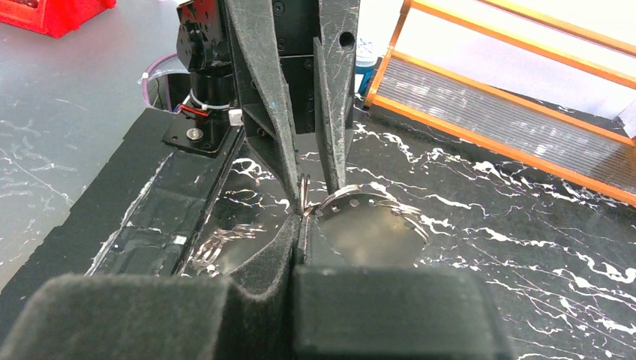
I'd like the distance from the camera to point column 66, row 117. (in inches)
15.4 in
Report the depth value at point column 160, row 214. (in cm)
33.8 cm
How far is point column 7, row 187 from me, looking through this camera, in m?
0.320 m
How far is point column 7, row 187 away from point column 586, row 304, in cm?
63.6 cm
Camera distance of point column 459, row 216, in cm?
41.9 cm
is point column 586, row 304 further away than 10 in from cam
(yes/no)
Yes
